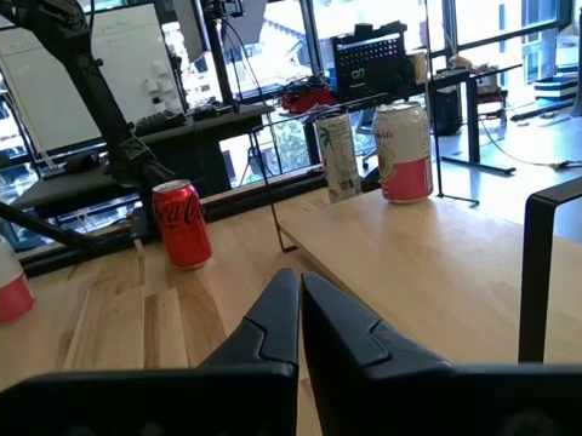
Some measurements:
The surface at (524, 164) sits 310 cm from the camera.
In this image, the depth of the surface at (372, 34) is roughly 231 cm.
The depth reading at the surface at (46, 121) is 204 cm.
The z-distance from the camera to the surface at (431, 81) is 261 cm.
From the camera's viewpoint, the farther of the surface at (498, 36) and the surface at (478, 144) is the surface at (498, 36).
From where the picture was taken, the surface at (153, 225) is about 73 cm away.
